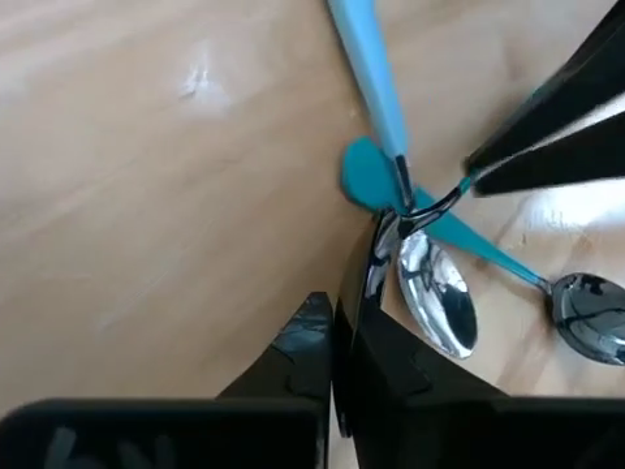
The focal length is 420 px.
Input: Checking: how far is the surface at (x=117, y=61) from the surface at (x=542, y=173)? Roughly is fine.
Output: Estimated: 0.11 metres.
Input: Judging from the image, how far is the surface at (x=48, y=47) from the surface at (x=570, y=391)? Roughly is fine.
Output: I get 0.25 metres.
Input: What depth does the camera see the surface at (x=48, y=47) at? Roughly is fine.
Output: I'd say 0.08 metres.
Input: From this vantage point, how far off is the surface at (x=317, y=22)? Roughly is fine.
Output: 0.12 metres or so.
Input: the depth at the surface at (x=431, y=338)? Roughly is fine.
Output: 0.14 metres.
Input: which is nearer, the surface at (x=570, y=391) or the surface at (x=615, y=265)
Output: The nearer one is the surface at (x=570, y=391).
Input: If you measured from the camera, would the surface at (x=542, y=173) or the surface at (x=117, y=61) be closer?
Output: The surface at (x=117, y=61) is nearer the lens.
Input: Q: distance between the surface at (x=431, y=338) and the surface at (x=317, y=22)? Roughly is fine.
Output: The distance is about 0.10 metres.
